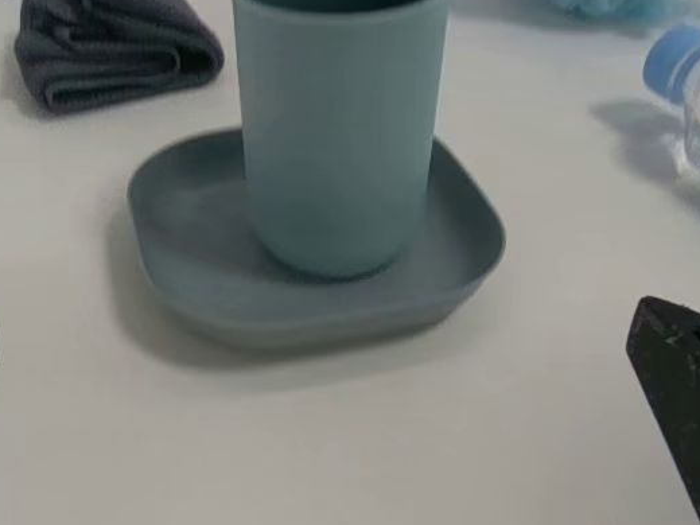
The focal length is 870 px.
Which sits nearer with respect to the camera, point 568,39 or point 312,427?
point 312,427

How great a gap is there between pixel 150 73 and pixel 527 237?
0.700 ft

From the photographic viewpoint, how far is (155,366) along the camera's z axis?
29.5 cm

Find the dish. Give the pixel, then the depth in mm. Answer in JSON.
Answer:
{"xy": [187, 244], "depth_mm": 345}

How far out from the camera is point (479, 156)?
412mm

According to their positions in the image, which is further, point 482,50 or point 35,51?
point 482,50

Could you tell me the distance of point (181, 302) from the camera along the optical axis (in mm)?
295

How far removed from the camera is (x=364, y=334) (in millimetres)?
311

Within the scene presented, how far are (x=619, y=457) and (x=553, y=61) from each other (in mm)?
278

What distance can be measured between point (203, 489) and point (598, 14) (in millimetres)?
387

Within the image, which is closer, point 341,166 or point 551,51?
point 341,166

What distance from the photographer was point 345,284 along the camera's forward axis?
329 millimetres

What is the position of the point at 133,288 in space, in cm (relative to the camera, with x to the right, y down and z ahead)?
(-8.4, 1.0, 32.9)

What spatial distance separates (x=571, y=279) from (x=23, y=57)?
28.5cm

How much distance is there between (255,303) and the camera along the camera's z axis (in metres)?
0.318

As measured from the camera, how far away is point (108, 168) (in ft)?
1.310

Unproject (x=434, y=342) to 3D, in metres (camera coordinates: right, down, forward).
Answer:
(0.028, 0.029, 0.310)

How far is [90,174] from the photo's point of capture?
0.395 meters
